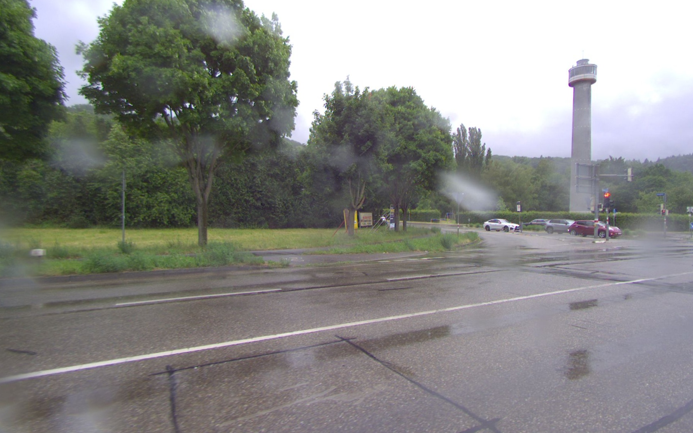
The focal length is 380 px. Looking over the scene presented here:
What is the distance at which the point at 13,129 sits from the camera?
13.1 metres

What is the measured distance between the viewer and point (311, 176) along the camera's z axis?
21.1 metres

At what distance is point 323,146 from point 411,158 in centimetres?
1341

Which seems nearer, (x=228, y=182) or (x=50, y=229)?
(x=50, y=229)

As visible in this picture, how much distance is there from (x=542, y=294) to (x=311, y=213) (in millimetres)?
42946

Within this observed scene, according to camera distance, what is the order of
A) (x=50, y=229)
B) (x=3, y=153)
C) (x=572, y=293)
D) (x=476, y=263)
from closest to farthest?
1. (x=572, y=293)
2. (x=476, y=263)
3. (x=3, y=153)
4. (x=50, y=229)

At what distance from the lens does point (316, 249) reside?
50.5ft

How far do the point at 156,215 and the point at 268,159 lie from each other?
1519 centimetres

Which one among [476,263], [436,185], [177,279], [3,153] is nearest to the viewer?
[177,279]

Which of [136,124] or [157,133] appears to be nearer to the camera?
[136,124]

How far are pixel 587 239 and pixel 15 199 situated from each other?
49.7 m

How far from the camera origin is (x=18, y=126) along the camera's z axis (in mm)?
13230

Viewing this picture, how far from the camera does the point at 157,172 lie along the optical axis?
39382 mm

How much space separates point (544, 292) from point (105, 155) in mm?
45036

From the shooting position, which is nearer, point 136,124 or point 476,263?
point 476,263

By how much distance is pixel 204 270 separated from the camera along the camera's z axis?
10.5 metres

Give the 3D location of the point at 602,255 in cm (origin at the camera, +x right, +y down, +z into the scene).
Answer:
(1943, 282, 2839)

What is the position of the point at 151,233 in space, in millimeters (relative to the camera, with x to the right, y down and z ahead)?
(-15344, 1286, 29704)

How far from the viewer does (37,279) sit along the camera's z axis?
866 cm

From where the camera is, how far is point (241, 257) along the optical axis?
1161 cm

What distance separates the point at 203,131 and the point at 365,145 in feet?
31.1

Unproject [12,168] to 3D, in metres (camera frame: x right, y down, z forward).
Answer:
(-32.27, -4.48, 36.72)

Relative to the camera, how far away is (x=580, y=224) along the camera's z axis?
35.3 meters
